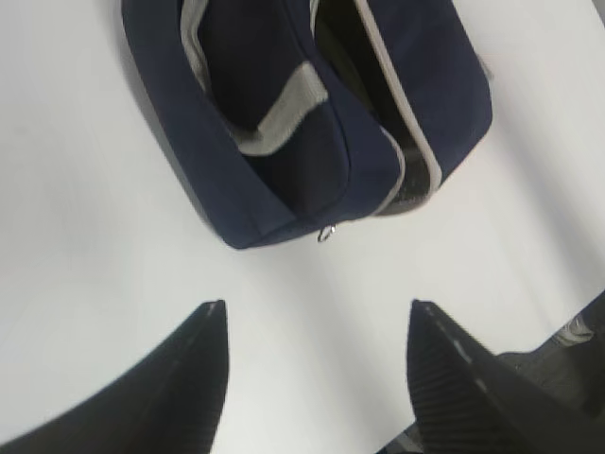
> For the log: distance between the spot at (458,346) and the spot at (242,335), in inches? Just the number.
12.3
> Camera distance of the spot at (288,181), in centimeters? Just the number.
27.8
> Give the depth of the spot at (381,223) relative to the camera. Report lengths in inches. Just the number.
17.2
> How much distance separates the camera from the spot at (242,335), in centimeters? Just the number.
38.5
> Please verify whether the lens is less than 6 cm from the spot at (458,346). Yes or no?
No
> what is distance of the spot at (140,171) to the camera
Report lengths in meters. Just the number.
0.370
